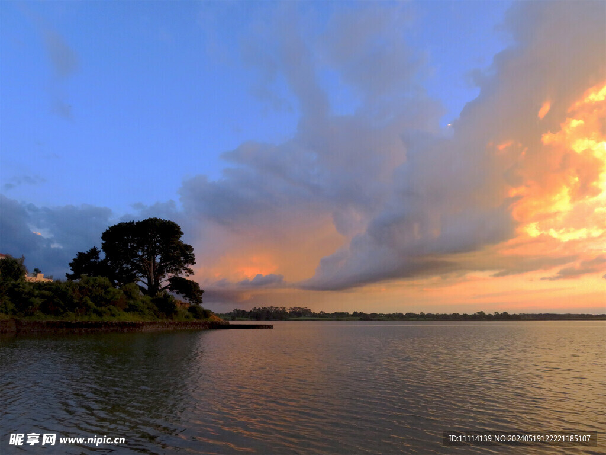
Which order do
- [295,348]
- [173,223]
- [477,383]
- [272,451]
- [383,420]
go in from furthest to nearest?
[173,223], [295,348], [477,383], [383,420], [272,451]

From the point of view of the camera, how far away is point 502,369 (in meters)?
25.1

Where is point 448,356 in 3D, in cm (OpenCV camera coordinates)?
(1306, 1162, 3212)

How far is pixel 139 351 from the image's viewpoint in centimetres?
3228

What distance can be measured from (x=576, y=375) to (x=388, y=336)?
4484cm

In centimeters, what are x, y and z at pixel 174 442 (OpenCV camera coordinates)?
(-382, 637, 1061)

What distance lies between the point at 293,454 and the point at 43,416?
935 centimetres

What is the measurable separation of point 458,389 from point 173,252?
225 ft

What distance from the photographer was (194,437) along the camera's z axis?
11039mm

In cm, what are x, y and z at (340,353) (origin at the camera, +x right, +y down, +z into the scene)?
(362, 1212, 3444)

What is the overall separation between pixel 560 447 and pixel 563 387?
10787mm

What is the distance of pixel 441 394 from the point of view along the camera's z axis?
17.1 meters

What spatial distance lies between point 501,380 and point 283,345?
28081 mm

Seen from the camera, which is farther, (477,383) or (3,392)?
(477,383)

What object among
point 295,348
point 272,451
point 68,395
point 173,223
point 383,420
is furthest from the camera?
point 173,223

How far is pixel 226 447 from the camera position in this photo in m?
10.3

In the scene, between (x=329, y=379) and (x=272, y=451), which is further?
(x=329, y=379)

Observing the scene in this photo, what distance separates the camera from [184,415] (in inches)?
520

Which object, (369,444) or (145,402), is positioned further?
(145,402)

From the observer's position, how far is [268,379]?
20.6 meters

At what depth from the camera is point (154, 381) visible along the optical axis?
63.3ft

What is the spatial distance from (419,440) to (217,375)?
13947mm

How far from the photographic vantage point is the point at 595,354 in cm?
3559
